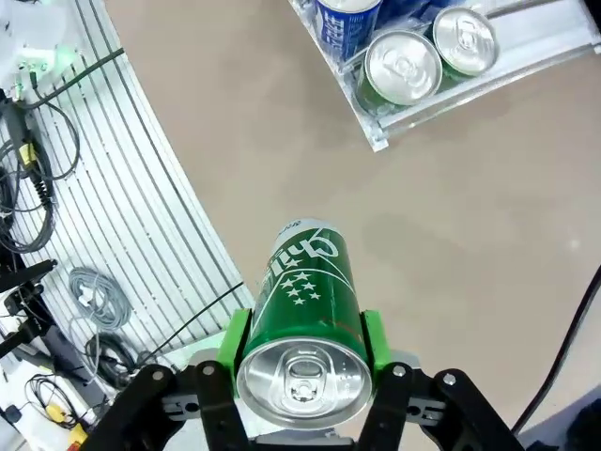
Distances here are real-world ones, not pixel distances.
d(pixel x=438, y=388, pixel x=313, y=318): 4.8 centimetres
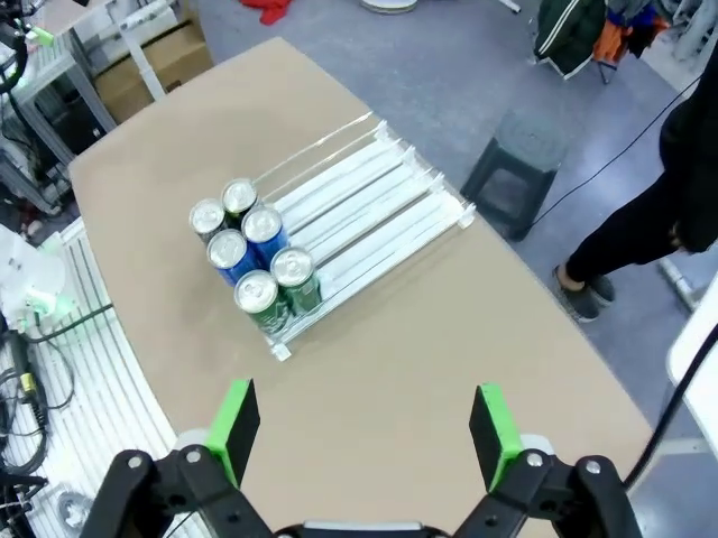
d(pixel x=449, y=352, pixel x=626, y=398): 31.5 centimetres
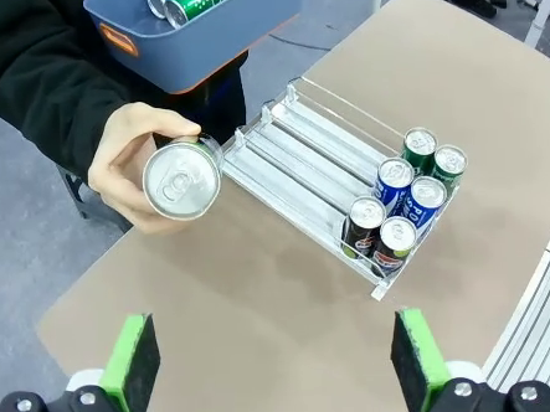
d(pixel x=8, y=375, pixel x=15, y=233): 61.7 centimetres
